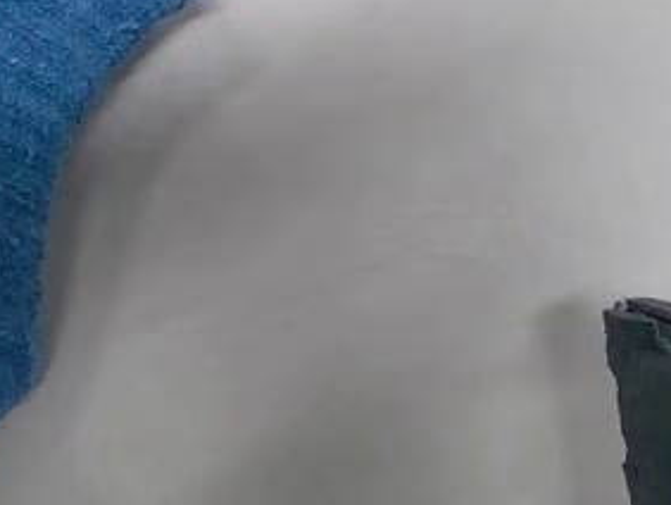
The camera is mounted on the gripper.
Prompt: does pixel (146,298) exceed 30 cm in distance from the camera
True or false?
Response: false

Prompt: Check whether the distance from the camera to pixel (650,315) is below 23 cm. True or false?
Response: true

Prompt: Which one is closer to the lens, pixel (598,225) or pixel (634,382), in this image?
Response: pixel (634,382)

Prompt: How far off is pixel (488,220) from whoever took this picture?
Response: around 11.6 cm

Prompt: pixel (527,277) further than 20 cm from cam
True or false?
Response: false

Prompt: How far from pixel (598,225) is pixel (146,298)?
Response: around 5.5 cm

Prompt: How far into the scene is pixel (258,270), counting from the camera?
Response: around 10.7 cm

